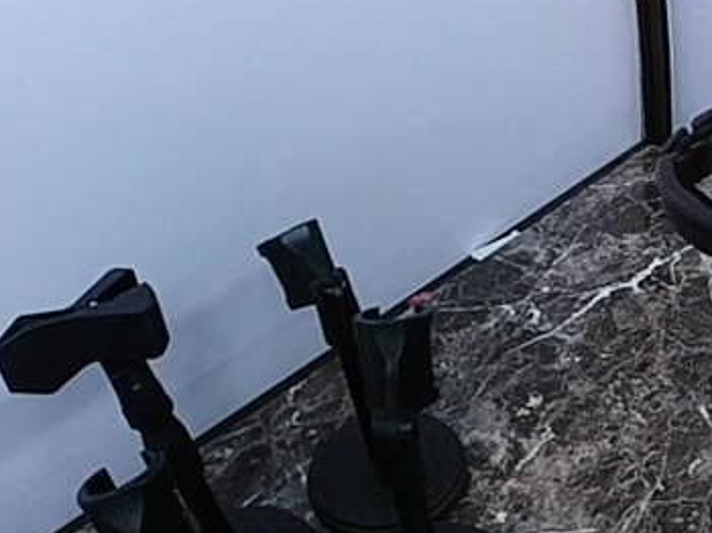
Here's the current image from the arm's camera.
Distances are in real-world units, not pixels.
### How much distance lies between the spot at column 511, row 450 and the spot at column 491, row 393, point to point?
6.1cm.

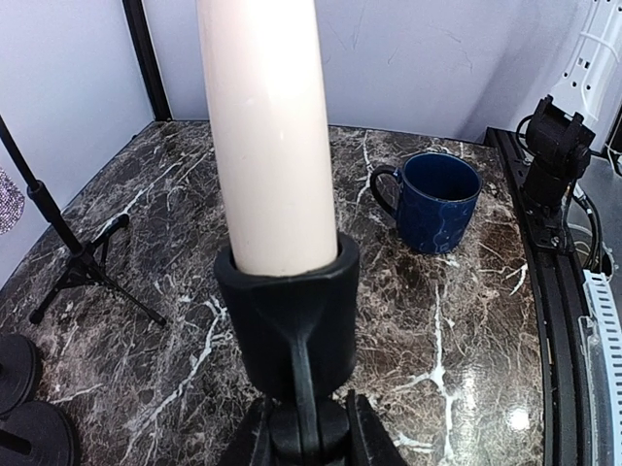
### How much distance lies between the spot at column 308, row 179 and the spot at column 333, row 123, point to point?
61.0cm.

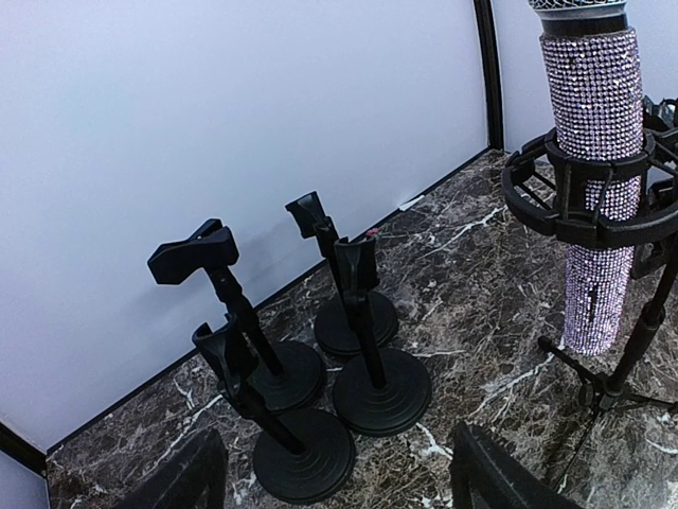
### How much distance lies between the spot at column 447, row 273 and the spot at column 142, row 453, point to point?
49.6cm.

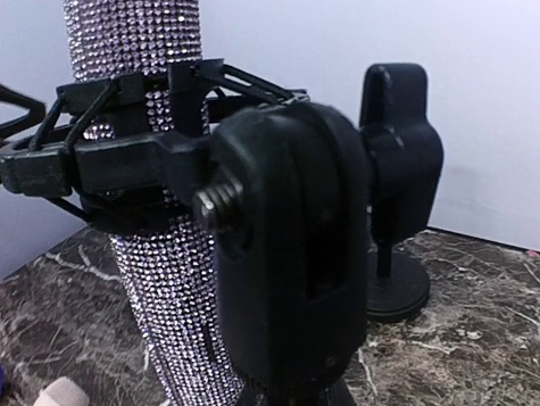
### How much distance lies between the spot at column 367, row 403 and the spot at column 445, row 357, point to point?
9.3cm.

